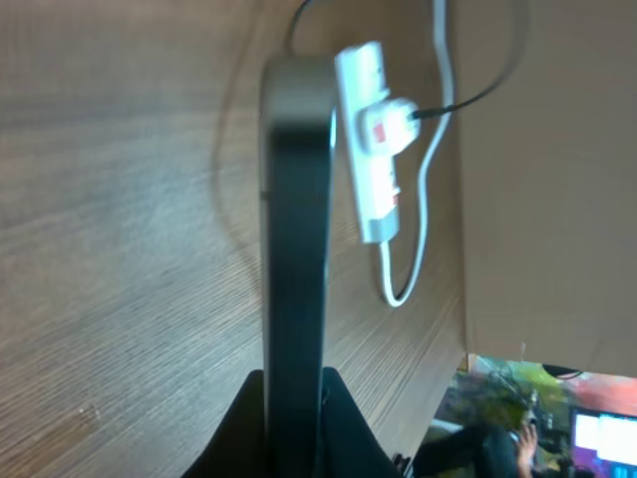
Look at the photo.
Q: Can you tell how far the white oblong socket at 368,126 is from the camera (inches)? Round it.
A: 16 in.
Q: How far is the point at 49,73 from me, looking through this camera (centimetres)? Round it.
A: 20 cm.
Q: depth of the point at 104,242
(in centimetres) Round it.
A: 22 cm.
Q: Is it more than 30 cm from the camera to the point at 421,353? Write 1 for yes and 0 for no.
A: 1
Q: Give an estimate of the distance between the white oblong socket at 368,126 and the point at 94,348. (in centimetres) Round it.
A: 31 cm.
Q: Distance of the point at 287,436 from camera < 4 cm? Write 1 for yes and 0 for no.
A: 0
